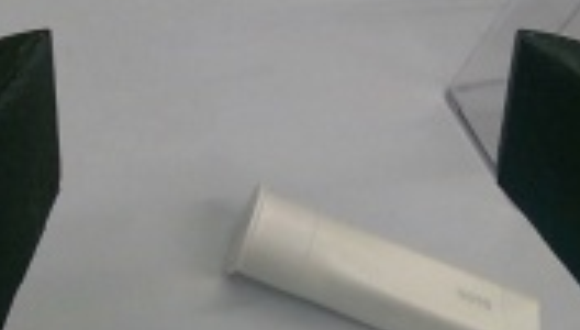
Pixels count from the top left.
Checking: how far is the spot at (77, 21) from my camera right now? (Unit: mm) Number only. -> 253
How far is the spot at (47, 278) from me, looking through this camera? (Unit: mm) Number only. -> 199
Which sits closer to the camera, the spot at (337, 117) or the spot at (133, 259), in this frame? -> spot at (133, 259)
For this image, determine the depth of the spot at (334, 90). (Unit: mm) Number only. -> 271
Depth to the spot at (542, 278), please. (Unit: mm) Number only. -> 251
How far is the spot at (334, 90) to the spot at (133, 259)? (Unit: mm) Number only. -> 103
